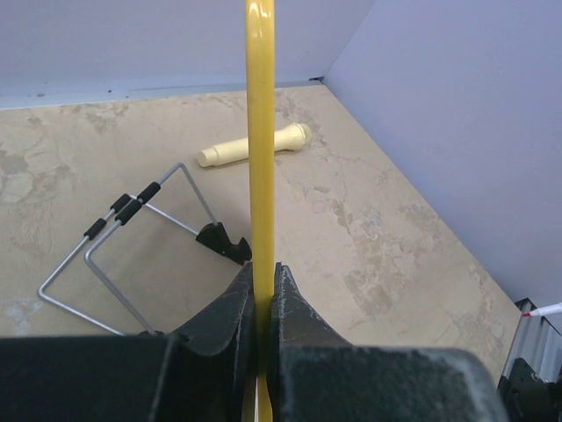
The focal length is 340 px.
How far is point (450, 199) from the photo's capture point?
80.7 cm

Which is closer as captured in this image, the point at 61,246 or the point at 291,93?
the point at 61,246

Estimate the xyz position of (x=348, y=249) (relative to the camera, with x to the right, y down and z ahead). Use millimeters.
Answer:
(103, 59, 572)

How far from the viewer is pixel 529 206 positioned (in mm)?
709

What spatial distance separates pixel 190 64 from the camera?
58.7cm

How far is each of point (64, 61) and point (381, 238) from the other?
1.852 feet

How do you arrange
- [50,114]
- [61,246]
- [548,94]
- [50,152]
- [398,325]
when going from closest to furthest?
[61,246] → [50,152] → [50,114] → [398,325] → [548,94]

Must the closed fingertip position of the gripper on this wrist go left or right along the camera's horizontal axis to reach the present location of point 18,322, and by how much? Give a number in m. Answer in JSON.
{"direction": "left", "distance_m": 0.231}

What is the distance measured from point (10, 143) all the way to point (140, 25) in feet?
0.75

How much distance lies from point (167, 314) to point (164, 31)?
40.2cm

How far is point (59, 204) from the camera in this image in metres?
0.38

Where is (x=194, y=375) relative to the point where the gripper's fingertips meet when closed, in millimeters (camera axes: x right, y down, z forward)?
(-5, -2, -100)

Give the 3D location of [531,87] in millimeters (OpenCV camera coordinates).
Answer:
(469, -242, 647)

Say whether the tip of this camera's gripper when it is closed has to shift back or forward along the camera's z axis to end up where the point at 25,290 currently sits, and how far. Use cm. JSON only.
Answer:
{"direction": "forward", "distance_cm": 17.0}

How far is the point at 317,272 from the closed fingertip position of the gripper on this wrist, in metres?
0.37

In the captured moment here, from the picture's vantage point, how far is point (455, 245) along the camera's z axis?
0.75m

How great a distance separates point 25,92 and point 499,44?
806mm

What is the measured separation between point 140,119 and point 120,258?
234 mm

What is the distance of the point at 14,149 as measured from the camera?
0.39 metres

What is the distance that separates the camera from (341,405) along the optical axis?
0.03 meters

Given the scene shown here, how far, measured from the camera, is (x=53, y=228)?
1.185 ft

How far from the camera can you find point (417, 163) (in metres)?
0.83

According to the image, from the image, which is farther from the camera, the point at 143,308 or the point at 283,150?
the point at 283,150

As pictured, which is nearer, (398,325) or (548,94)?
(398,325)

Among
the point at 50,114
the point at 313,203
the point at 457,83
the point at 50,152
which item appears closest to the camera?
the point at 50,152

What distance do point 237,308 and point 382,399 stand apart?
72mm

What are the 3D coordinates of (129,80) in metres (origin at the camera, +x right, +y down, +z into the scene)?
(-0.249, -0.211, 0.537)
